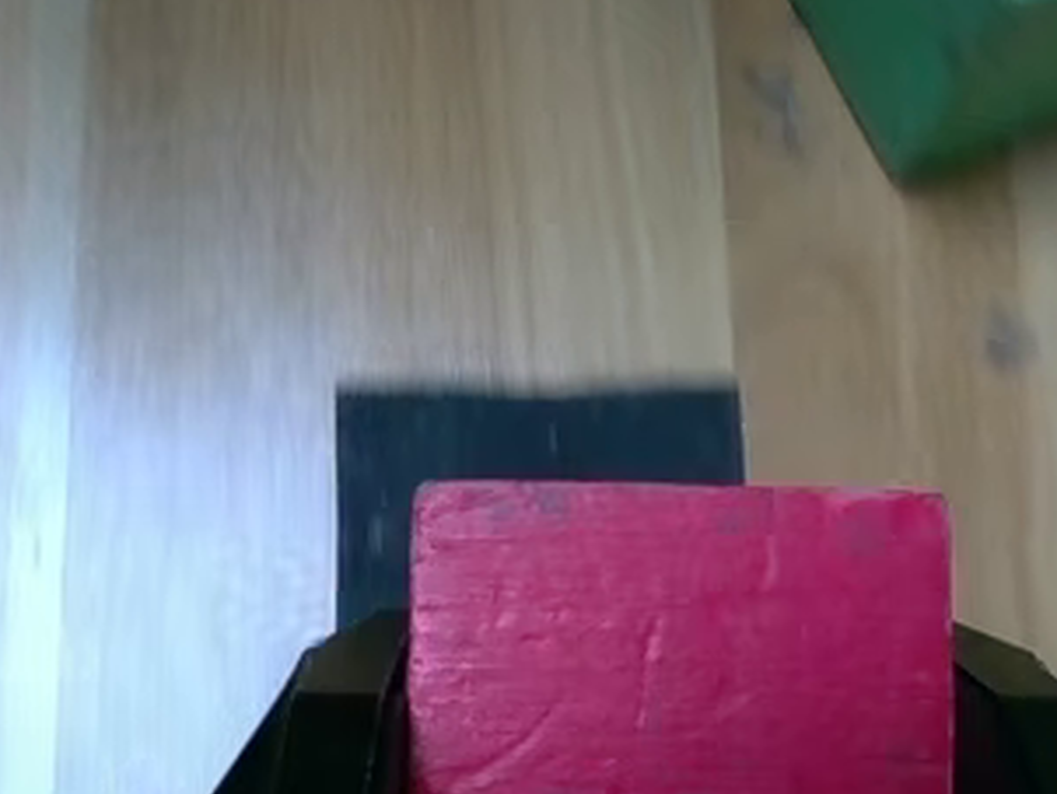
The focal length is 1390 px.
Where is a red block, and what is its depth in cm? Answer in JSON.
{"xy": [684, 687], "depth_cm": 10.6}
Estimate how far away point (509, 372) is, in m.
0.172
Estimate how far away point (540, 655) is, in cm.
10.6
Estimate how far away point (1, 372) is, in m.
0.167
